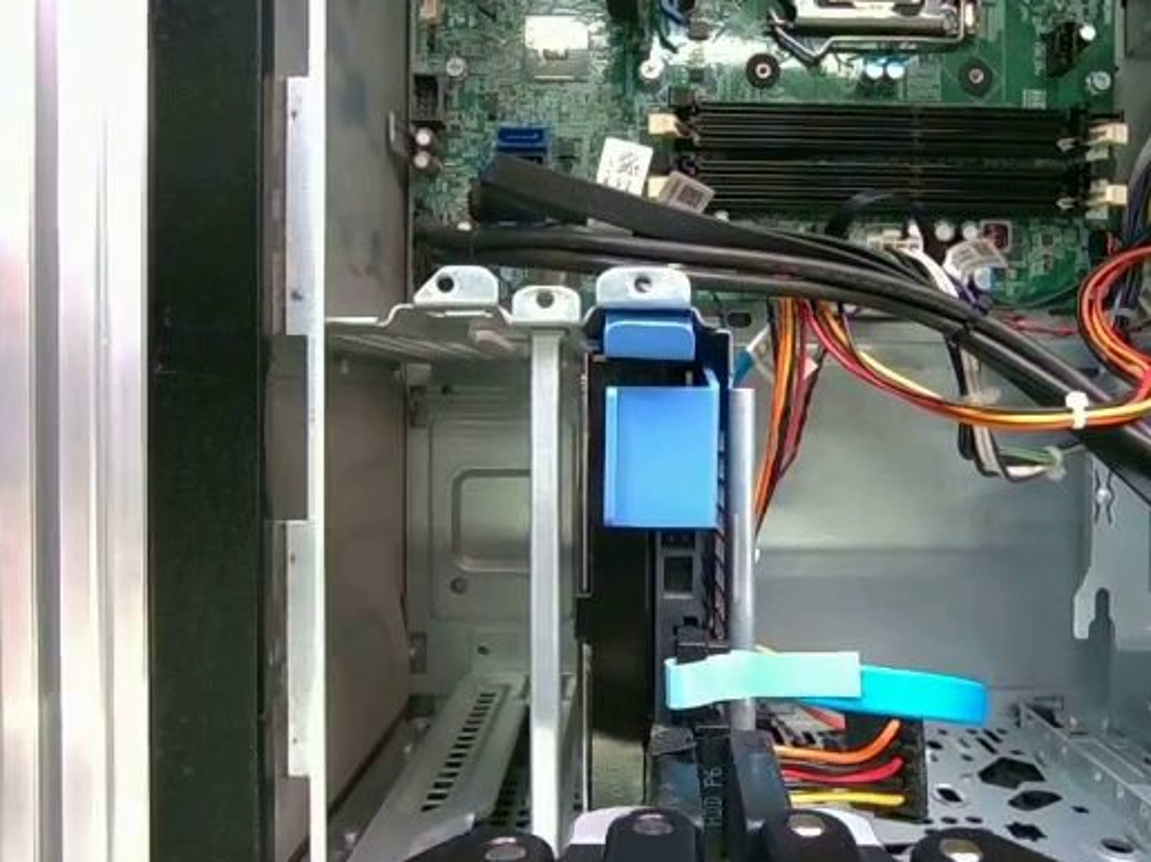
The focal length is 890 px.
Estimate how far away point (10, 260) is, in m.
0.312
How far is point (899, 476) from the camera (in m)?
0.324
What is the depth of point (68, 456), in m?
0.314
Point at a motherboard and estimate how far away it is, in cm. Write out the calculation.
Pixel: (796, 43)
Opposite edges: (414, 87), (1114, 87)
Span in the image = 1114 − 414 = 700 px
Physical span ≈ 24.3 cm
Depth = focal length × physical span ÷ span in the image = 890 × 24.3 ÷ 700 = 30.9 cm
